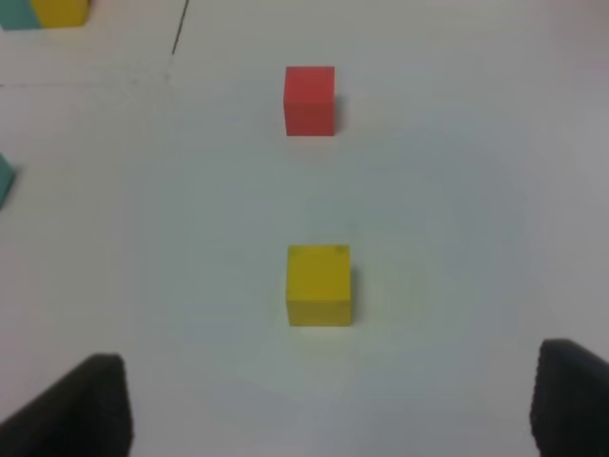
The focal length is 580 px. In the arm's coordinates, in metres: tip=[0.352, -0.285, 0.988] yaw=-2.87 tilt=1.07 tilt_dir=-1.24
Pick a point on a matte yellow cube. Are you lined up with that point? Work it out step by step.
Matte yellow cube: at (318, 285)
Spot straight below the gripper: below the picture
Error right in the picture: about -0.005 m
Error up in the picture: about 0.142 m
Picture right, in the arm's axes = (cos(yaw), sin(yaw)) = (cos(-2.87), sin(-2.87)) = (-0.963, -0.268)
Picture up, in the arm's axes = (-sin(yaw), cos(yaw)) = (0.268, -0.963)
Move = error right * picture right + error up * picture up = -0.005 * (-0.963, -0.268) + 0.142 * (0.268, -0.963) = (0.043, -0.135) m
Goal = tip + move = (0.352, -0.285) + (0.043, -0.135) = (0.395, -0.420) m
Distance to move = sqrt(0.043^2 + (-0.135)^2) = 0.142 m
Lined up (within 0.02 m)? 0.142 >= 0.02, so no
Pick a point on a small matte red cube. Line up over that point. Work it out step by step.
Small matte red cube: at (309, 85)
Spot straight below the gripper: below the picture
Error right in the picture: about -0.006 m
Error up in the picture: about 0.320 m
Picture right, in the arm's axes = (cos(yaw), sin(yaw)) = (cos(-2.87), sin(-2.87)) = (-0.963, -0.268)
Picture up, in the arm's axes = (-sin(yaw), cos(yaw)) = (0.268, -0.963)
Move = error right * picture right + error up * picture up = -0.006 * (-0.963, -0.268) + 0.320 * (0.268, -0.963) = (0.092, -0.307) m
Goal = tip + move = (0.352, -0.285) + (0.092, -0.307) = (0.444, -0.592) m
Distance to move = sqrt(0.092^2 + (-0.307)^2) = 0.320 m
Lined up before the move (within 0.02 m)? 0.320 >= 0.02, so no
